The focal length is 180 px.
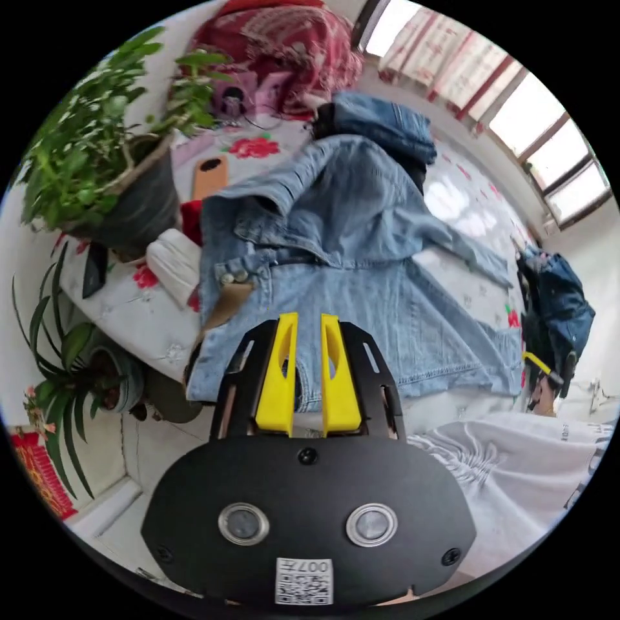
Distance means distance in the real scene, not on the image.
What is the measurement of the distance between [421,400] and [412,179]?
56.4 cm

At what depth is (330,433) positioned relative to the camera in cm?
6.1

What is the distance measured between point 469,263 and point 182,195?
802 mm

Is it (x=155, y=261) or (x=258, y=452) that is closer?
(x=258, y=452)

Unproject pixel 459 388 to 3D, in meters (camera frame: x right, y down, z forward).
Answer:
(0.342, 0.169, 0.318)

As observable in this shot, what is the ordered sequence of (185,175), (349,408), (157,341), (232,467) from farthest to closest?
(185,175)
(157,341)
(349,408)
(232,467)

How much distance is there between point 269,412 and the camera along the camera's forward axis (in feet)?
0.21

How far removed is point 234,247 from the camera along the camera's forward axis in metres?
0.25

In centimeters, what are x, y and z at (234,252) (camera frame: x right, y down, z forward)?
(-11.8, -9.5, 25.1)

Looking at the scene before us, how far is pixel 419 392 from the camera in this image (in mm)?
286

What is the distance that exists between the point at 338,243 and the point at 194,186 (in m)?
0.37

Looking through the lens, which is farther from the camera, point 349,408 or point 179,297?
point 179,297

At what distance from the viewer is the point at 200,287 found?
0.25 metres

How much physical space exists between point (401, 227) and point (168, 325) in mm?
471

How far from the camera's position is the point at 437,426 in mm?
287

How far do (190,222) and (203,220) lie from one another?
60 mm

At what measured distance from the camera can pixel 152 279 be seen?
24.9 cm

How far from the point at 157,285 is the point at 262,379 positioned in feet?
1.03

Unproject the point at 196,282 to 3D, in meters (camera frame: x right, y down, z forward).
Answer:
(-0.181, -0.051, 0.247)

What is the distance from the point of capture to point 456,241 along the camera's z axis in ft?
1.29

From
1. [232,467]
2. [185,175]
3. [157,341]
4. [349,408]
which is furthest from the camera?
[185,175]

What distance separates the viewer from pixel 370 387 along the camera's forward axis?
0.07 m

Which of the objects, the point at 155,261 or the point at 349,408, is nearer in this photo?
the point at 349,408
